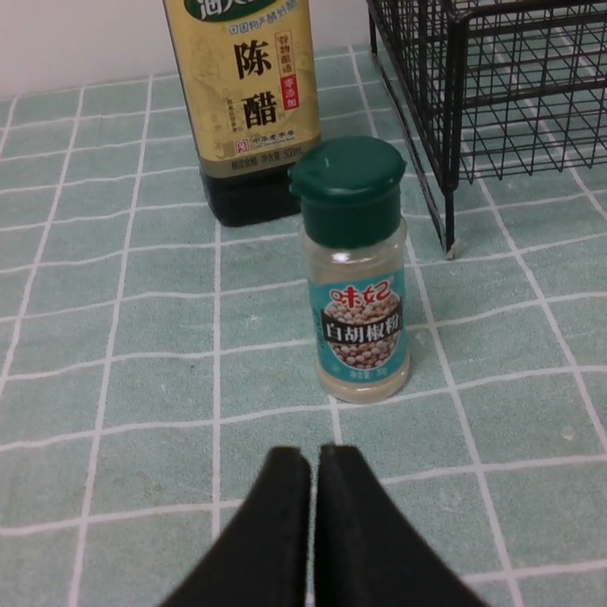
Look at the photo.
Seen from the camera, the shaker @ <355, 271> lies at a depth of 25.8 cm.
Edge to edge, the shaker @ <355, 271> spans 3.4 cm.
